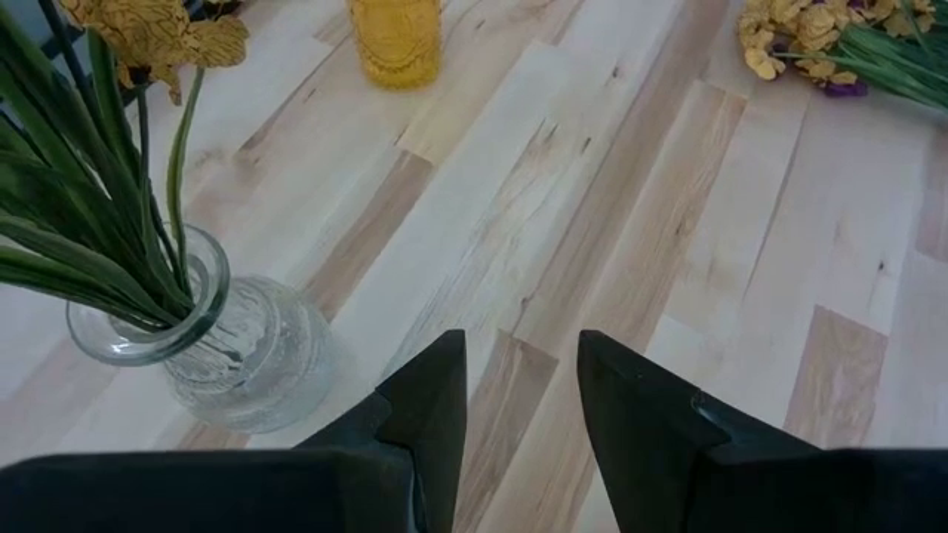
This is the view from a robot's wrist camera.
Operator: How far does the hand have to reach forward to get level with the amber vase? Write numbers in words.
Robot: Twenty-six centimetres.
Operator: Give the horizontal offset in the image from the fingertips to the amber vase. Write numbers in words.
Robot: Seven centimetres to the left.
